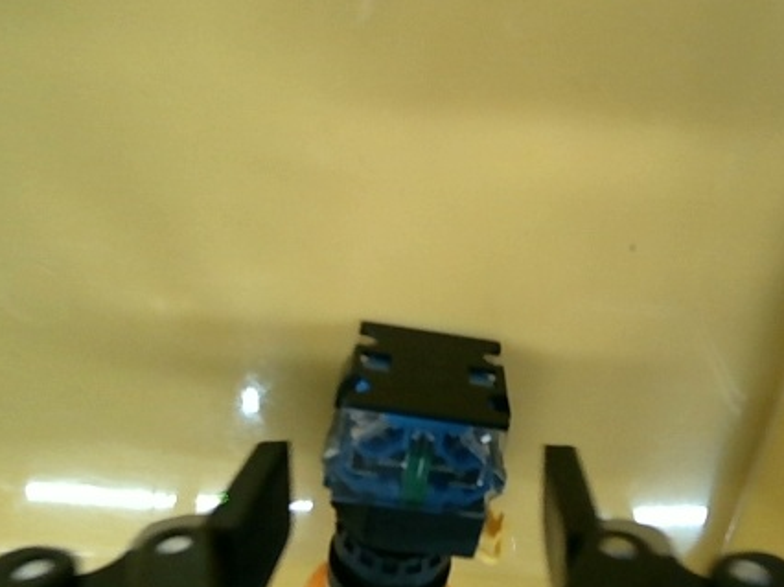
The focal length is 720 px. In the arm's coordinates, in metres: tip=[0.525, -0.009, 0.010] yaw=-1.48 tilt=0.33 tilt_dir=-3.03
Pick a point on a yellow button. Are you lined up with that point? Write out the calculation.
Yellow button: pixel (415, 488)
Going straight down, the gripper lands at: (421, 482)
Offset right in the picture: about -0.001 m
Offset up in the picture: about 0.012 m
Picture right, in the arm's axes = (cos(yaw), sin(yaw)) = (cos(-1.48), sin(-1.48)) = (0.091, -0.996)
Picture up, in the arm's axes = (-sin(yaw), cos(yaw)) = (0.996, 0.091)
Move = offset right * picture right + offset up * picture up = -0.001 * (0.091, -0.996) + 0.012 * (0.996, 0.091) = (0.012, 0.002) m
New position = tip + move = (0.525, -0.009) + (0.012, 0.002) = (0.537, -0.007) m
Length of the move = sqrt(0.012^2 + 0.002^2) = 0.012 m
Lined up (within 0.02 m)? 0.012 < 0.02, so yes
